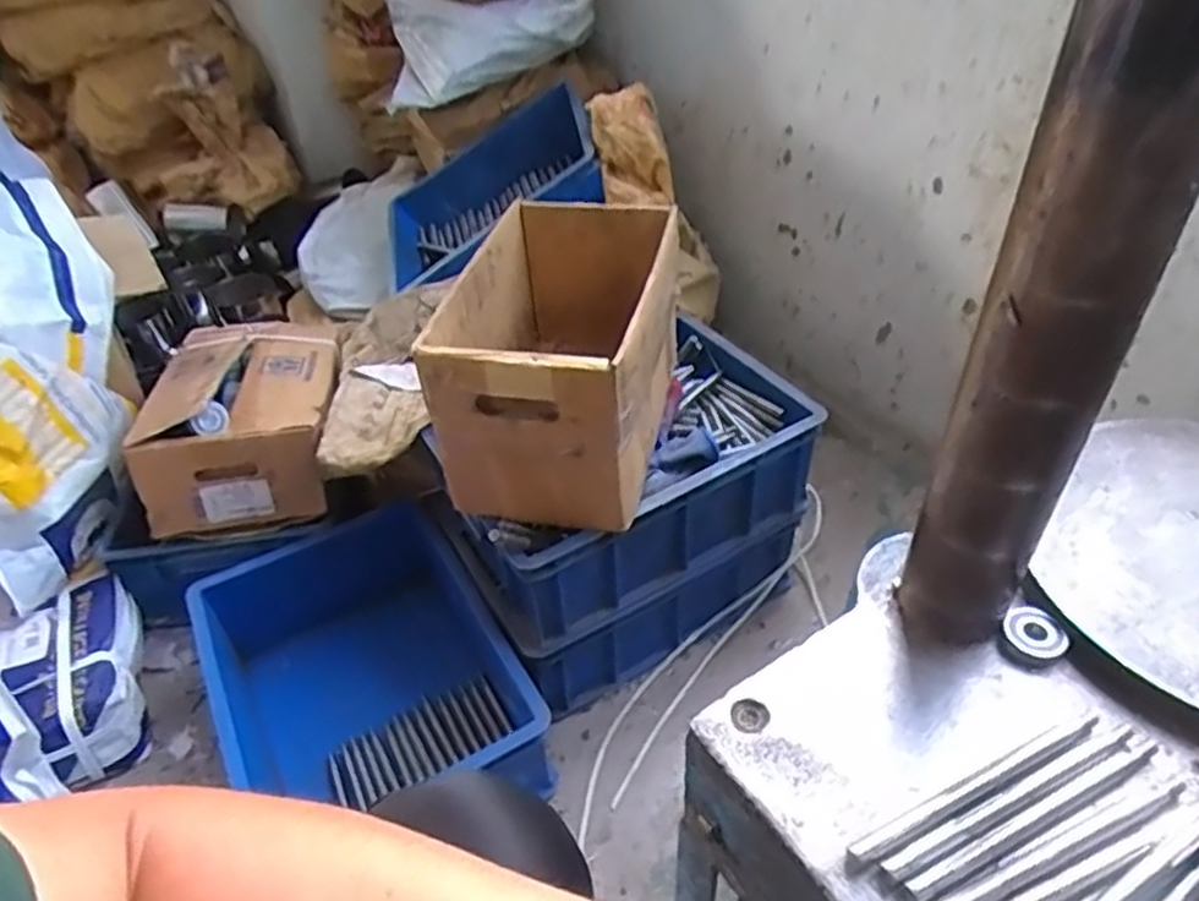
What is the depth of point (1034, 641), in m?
0.469
